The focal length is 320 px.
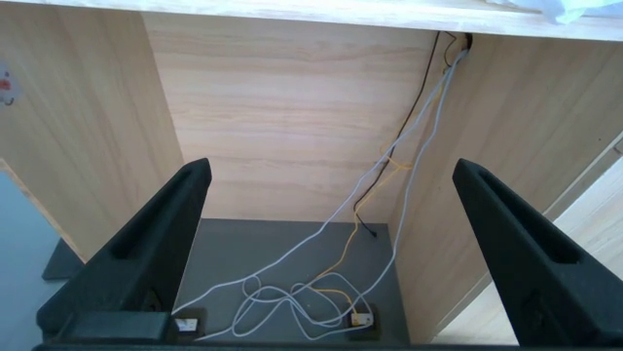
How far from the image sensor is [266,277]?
1.151m

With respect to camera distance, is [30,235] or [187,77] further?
[30,235]

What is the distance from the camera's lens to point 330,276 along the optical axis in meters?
1.166

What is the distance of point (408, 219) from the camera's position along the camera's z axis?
3.602ft

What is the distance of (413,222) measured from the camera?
3.448 ft

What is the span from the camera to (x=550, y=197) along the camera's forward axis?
1.732 ft

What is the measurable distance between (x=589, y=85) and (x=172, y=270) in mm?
601

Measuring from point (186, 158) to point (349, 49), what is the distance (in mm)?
629

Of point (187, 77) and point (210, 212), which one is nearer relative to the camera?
point (187, 77)

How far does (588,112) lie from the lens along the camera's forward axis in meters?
0.469

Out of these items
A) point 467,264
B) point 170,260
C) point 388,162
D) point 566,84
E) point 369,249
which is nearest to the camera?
point 170,260

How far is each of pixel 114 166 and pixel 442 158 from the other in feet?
2.566

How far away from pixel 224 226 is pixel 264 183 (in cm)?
26.5

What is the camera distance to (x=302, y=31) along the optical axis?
781 millimetres

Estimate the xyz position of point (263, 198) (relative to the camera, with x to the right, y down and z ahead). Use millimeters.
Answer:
(-184, 45, 1209)

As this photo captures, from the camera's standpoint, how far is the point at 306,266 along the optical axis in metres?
1.183

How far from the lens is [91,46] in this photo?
0.564 meters

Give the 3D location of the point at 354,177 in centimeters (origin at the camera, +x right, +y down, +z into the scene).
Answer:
(14.6, -2.9, 113.1)

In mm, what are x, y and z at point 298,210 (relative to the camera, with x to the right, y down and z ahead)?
(-56, 92, 1257)

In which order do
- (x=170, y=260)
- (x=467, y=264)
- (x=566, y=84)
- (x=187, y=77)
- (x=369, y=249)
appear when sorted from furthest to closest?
(x=369, y=249)
(x=187, y=77)
(x=467, y=264)
(x=566, y=84)
(x=170, y=260)

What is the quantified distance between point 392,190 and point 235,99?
0.626 metres

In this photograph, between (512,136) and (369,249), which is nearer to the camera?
(512,136)

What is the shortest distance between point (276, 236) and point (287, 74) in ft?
2.071
